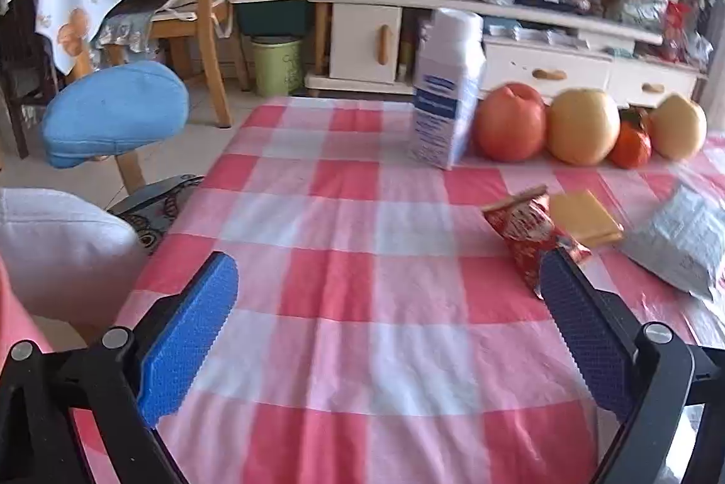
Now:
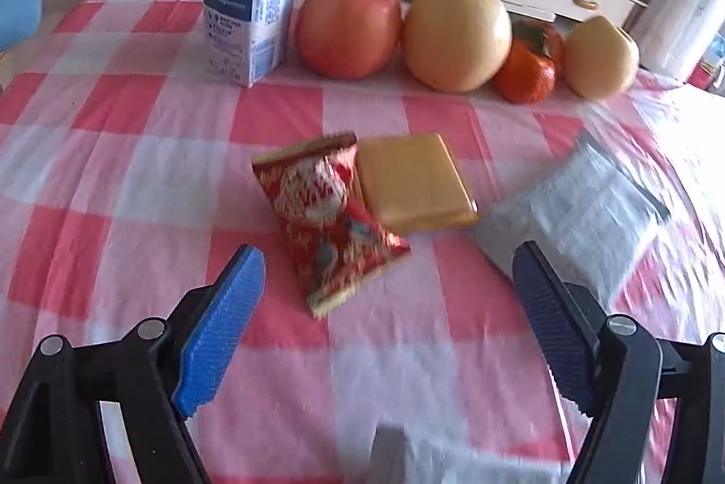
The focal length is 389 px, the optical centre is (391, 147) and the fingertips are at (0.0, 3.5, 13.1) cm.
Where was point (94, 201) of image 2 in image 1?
[354, 244]
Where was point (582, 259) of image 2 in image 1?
[693, 252]
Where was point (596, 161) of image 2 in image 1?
[689, 195]
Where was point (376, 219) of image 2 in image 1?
[570, 236]
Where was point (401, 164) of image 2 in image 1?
[572, 207]
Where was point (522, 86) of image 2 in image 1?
[630, 155]
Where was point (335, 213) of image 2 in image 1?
[548, 232]
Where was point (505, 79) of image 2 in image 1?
[618, 152]
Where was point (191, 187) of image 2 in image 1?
[433, 232]
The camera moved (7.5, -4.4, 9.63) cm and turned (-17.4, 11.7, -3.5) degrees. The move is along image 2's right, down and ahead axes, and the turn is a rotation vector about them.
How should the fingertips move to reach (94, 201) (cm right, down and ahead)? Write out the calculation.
Match in image 1: (354, 244)
Lens distortion: too large to triangulate
Depth ≈ 15.7 cm
Right of the camera ≈ -15.5 cm
Down from the camera ≈ 2.8 cm
From the fingertips = (right, down, depth) - fingertips = (-15.5, 2.8, 15.7) - (0.0, 3.5, 13.1) = (-15.5, -0.7, 2.6) cm
Between the fingers? no
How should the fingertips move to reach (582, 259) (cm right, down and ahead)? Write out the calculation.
Match in image 1: (693, 252)
Lens distortion: too large to triangulate
Depth ≈ 18.5 cm
Right of the camera ≈ 10.3 cm
Down from the camera ≈ 6.0 cm
From the fingertips = (right, down, depth) - fingertips = (10.3, 6.0, 18.5) - (0.0, 3.5, 13.1) = (10.3, 2.5, 5.4) cm
Between the fingers? no
